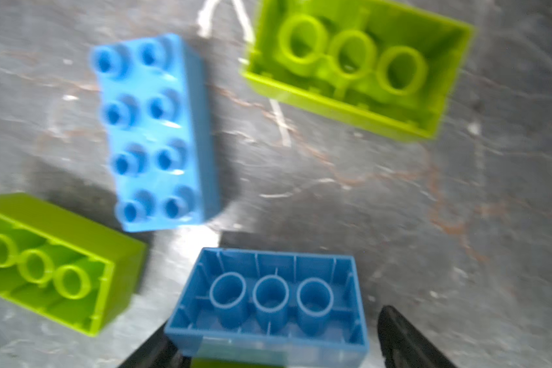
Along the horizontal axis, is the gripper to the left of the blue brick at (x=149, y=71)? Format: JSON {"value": false}
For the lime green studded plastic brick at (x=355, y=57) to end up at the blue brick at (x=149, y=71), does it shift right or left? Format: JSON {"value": "left"}
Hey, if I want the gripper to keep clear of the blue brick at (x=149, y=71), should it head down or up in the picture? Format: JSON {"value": "down"}
